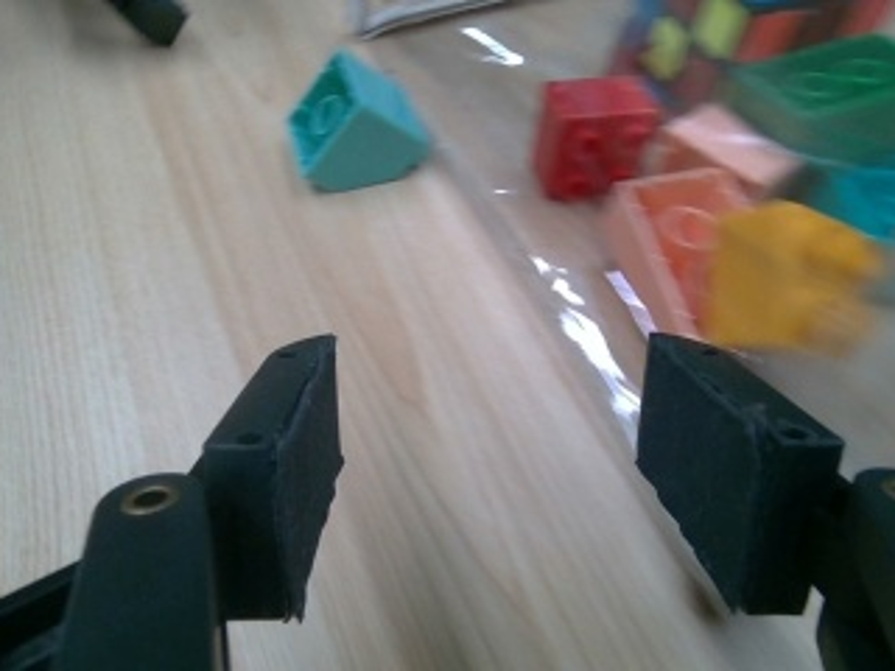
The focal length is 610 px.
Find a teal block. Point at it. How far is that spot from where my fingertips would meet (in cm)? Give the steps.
Where the fingertips would meet: pixel (486, 371), depth ≈ 11.2 cm
Teal block: pixel (353, 124), depth ≈ 18.3 cm
Ahead = object depth - fingertip depth = 18.3 - 11.2 = 7.1 cm
Right of the fingertips ≈ -3.4 cm
Down from the fingertips ≈ -7.0 cm
Straight-line distance = sqrt(ahead^2 + right^2 + down^2) = sqrt(7.1^2 + (-3.4)^2 + (-7.0)^2) = 10.5 cm
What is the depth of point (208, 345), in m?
0.167
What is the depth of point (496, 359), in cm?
16.6
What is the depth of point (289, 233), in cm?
19.1
